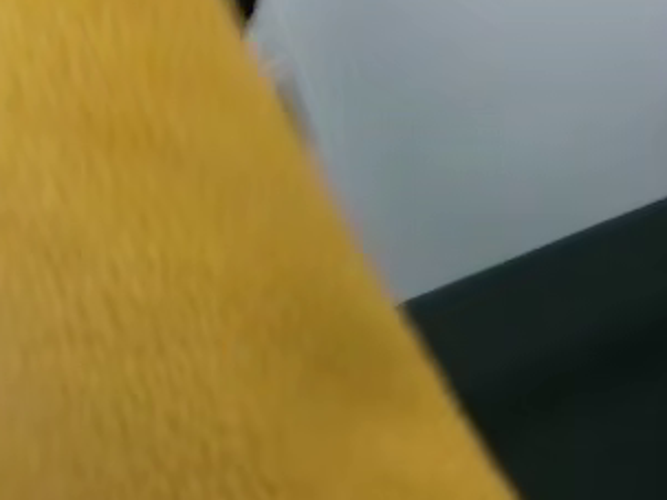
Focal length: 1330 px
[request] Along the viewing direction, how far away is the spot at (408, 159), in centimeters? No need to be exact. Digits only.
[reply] 79
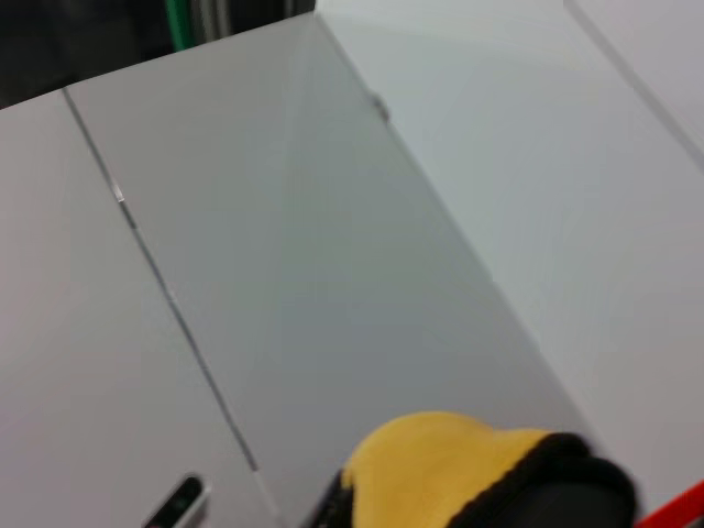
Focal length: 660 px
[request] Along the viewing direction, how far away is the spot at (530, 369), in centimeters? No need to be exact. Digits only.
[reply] 88
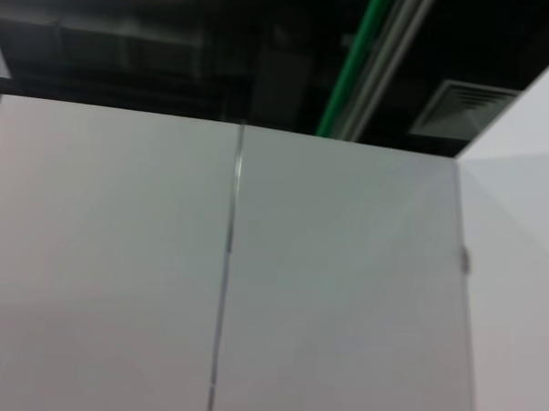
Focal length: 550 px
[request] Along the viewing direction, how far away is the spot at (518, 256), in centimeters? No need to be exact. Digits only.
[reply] 82
